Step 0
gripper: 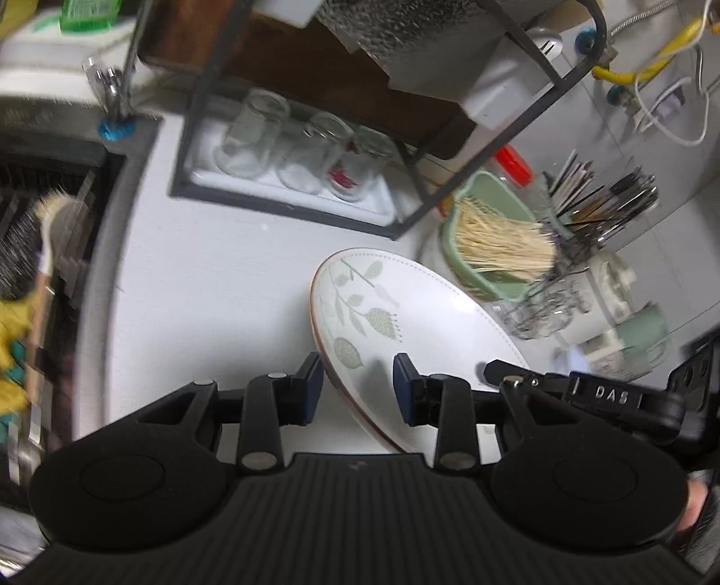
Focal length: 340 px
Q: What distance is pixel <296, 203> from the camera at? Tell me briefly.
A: Pixel <296, 203> is at a depth of 34.8 centimeters.
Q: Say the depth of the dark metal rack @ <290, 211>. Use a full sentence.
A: Relative to the camera, the dark metal rack @ <290, 211> sits at a depth of 35.2 centimeters.
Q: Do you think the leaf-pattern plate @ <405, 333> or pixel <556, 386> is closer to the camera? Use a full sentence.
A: Comparing the leaf-pattern plate @ <405, 333> with pixel <556, 386>, the nearer to the camera is pixel <556, 386>.
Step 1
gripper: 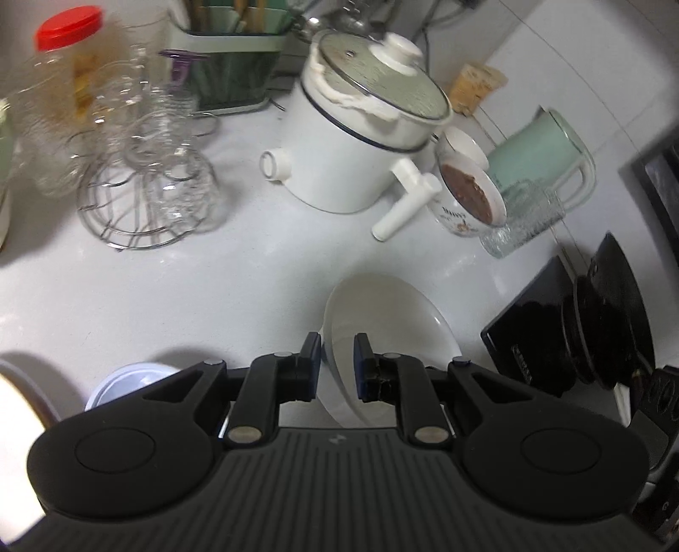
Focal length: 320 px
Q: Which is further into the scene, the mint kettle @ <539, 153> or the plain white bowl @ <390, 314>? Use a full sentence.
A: Of the pair the mint kettle @ <539, 153> and the plain white bowl @ <390, 314>, the one farther out is the mint kettle.
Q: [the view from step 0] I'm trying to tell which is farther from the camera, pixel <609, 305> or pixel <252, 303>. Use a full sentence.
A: In terms of distance to the camera, between pixel <609, 305> and pixel <252, 303> the larger belongs to pixel <609, 305>.
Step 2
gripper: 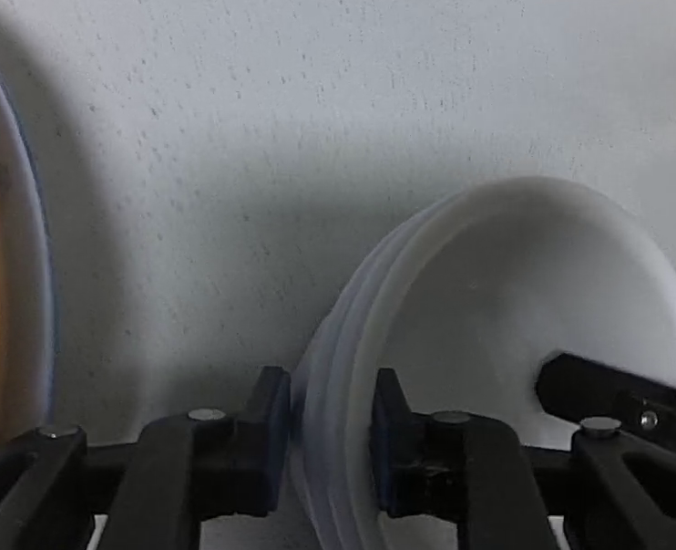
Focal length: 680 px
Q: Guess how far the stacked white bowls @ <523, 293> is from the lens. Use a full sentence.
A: Seen from the camera, the stacked white bowls @ <523, 293> lie at a depth of 19.4 centimeters.
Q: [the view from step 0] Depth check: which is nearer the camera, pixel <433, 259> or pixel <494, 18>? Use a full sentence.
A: Of pixel <494, 18> and pixel <433, 259>, the one nearer the lens is pixel <494, 18>.
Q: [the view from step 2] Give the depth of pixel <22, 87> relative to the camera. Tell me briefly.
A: The distance between the lens and pixel <22, 87> is 16.4 centimeters.
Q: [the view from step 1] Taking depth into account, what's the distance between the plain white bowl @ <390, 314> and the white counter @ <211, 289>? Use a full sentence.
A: A string stretched from the plain white bowl @ <390, 314> to the white counter @ <211, 289> would measure 18.4 centimeters.
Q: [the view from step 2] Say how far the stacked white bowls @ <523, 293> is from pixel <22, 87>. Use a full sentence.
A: Measured in 3D, the distance from the stacked white bowls @ <523, 293> to pixel <22, 87> is 15.1 centimeters.
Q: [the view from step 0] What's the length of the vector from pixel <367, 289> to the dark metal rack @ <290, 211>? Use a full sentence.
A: distance from pixel <367, 289> to the dark metal rack @ <290, 211> is roughly 16.7 centimeters
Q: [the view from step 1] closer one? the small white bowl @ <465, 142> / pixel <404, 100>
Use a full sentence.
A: Of the small white bowl @ <465, 142> and pixel <404, 100>, the camera is closer to pixel <404, 100>.
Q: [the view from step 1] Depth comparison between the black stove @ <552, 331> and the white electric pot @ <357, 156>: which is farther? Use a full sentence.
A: Given the black stove @ <552, 331> and the white electric pot @ <357, 156>, the farther one from the lens is the black stove.
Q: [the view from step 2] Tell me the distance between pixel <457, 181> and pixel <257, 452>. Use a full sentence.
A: A straight line from pixel <457, 181> to pixel <257, 452> would be 14.3 centimeters long.
